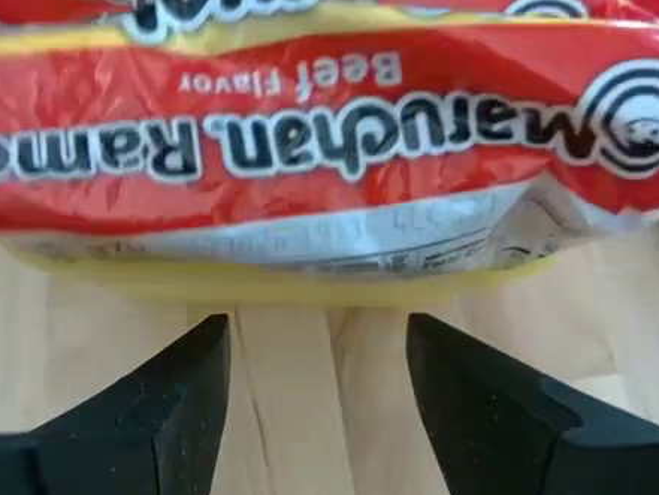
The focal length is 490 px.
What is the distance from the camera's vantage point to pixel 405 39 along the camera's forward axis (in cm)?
6.6

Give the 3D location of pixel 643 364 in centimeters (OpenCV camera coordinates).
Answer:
(10.0, 3.8, 16.6)

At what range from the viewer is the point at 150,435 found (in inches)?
2.17

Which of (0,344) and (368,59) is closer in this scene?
(368,59)

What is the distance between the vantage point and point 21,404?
138 mm

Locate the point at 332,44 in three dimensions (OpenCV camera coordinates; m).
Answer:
(0.000, -0.028, 0.067)

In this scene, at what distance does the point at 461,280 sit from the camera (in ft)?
0.54

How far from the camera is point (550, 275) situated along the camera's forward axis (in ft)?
0.56

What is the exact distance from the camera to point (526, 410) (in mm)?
67

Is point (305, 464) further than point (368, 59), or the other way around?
point (305, 464)

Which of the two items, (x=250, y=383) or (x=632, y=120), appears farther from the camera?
(x=250, y=383)

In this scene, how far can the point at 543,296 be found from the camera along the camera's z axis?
169 millimetres

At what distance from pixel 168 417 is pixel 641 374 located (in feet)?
0.53

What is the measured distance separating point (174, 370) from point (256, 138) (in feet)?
0.12

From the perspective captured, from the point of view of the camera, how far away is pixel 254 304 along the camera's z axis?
0.512ft

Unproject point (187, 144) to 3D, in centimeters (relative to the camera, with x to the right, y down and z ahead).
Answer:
(-2.0, -1.4, 6.5)

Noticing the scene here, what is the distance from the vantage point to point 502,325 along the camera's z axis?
0.16m

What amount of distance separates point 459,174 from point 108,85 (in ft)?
0.17

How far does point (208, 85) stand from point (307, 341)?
10.4 cm

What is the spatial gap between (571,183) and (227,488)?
0.12 metres
